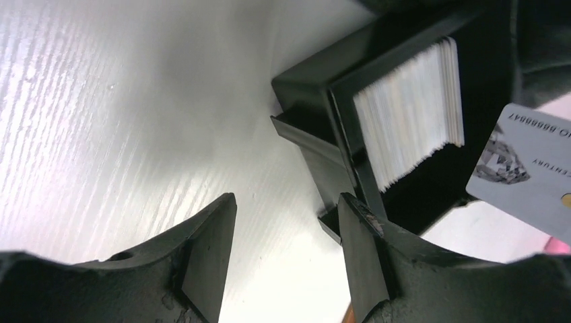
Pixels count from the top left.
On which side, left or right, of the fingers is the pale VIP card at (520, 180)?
right
